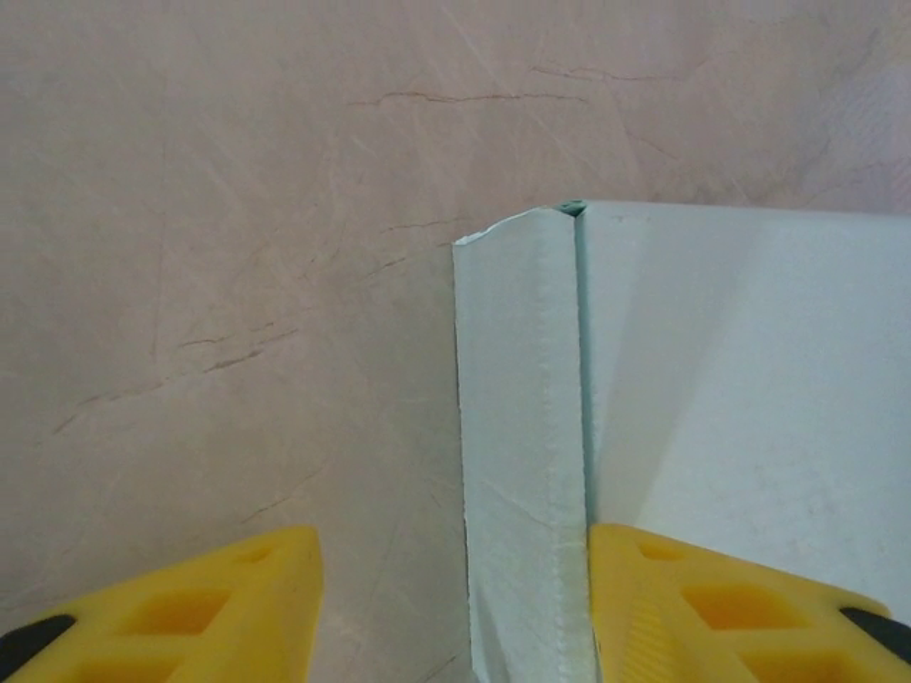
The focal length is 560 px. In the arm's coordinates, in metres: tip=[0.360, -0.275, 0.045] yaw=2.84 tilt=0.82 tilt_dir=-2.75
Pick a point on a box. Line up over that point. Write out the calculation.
Box: pixel (520, 456)
Where the gripper would land: (371, 521)
Gap right in the picture ≈ 0.012 m
Gap up in the picture ≈ 0.016 m
Picture right, in the arm's axes = (cos(yaw), sin(yaw)) = (cos(2.84), sin(2.84)) = (-0.955, 0.297)
Picture up, in the arm's axes = (-sin(yaw), cos(yaw)) = (-0.297, -0.955)
Move = gap right × picture right + gap up × picture up = 0.012 × (-0.955, 0.297) + 0.016 × (-0.297, -0.955) = (-0.016, -0.012) m
Target = tip + move = (0.360, -0.275) + (-0.016, -0.012) = (0.344, -0.287) m
Distance to move = √((-0.016)² + (-0.012)²) = 0.02000 m
Lined up before the move (within 0.02 m)? 0.02000 ≥ 0.02, so no
